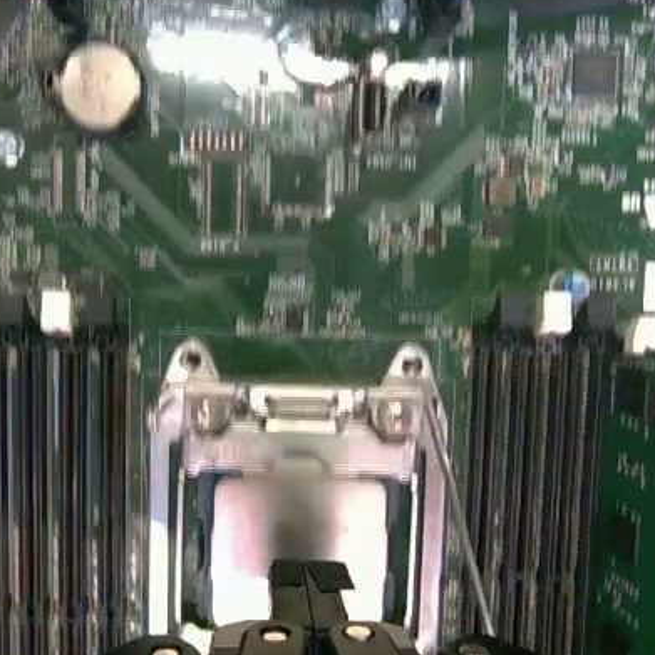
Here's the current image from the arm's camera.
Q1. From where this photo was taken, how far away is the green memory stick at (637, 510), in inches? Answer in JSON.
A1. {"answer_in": 6.0}

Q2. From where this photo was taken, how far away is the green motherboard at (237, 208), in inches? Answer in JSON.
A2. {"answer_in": 6.7}

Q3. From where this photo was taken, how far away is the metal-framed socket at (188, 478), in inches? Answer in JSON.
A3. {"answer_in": 6.7}

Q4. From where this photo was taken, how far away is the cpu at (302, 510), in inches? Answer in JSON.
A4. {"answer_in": 6.6}

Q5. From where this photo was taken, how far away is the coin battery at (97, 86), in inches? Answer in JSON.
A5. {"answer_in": 6.3}

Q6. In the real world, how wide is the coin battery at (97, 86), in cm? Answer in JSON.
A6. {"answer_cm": 2.3}

